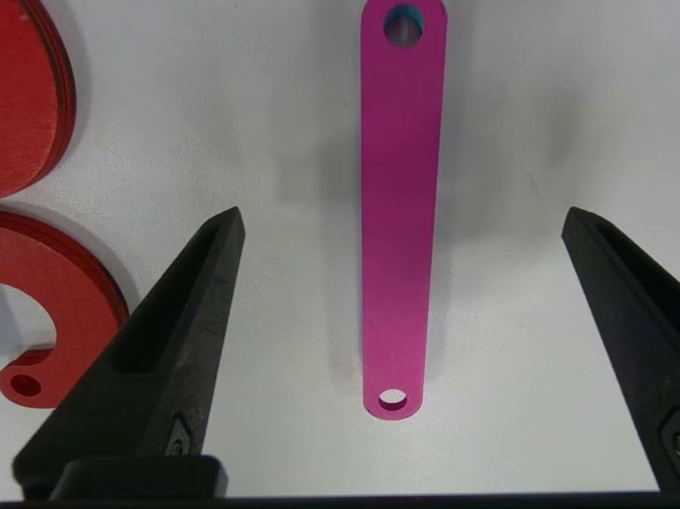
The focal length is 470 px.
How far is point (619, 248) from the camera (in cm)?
10.3
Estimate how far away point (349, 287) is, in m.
0.151
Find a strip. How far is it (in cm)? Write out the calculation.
Location: (398, 166)
Endpoints: (361, 200), (435, 204)
Span in pixels = sqrt((435 - 361)**2 + (204 - 200)**2) = 74 px
Real span ~ 2.0 cm
Depth = focal length * real span / span in pixels = 470 * 2.0 / 74 = 12.7 cm
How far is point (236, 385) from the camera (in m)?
0.169
